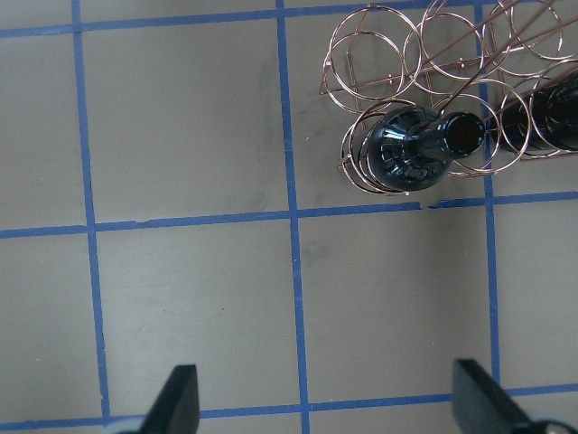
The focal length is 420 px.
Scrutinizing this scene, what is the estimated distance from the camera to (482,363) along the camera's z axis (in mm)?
514

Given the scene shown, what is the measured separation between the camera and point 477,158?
500 millimetres

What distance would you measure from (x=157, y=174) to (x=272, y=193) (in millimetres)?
139

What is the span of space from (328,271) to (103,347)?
290 mm

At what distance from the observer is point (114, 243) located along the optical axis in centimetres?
50.3

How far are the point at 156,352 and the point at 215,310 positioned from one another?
0.089 metres

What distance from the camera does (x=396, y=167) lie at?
332 millimetres

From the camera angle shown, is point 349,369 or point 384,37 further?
point 349,369

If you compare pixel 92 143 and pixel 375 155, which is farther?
pixel 92 143

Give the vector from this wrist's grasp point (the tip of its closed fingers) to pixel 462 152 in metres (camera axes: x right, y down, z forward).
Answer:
(0.090, -0.097, 0.090)

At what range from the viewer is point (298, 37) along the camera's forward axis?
495 millimetres

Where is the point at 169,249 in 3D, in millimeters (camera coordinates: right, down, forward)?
(-151, 42, 504)

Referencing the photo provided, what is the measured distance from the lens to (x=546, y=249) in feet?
1.668

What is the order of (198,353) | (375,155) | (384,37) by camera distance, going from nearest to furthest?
1. (375,155)
2. (384,37)
3. (198,353)

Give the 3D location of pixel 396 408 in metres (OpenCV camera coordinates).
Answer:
(0.127, 0.240, 0.515)

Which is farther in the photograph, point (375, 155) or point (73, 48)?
point (73, 48)

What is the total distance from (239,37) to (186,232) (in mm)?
241

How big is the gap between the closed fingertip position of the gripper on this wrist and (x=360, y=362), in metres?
0.380

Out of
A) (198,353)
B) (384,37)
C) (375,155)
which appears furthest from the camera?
(198,353)

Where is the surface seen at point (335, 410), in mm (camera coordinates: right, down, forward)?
(51, 243, 515)

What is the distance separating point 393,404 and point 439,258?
0.190m

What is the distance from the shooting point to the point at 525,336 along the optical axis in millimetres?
513

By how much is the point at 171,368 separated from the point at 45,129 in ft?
1.066

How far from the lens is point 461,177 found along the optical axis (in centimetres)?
50.4

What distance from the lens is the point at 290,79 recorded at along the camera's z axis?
0.497 m

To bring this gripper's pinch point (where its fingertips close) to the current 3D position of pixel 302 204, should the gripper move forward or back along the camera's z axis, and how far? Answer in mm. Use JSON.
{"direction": "forward", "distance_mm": 344}

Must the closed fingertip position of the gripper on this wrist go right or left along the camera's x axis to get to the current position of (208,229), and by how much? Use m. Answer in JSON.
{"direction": "left", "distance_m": 0.114}
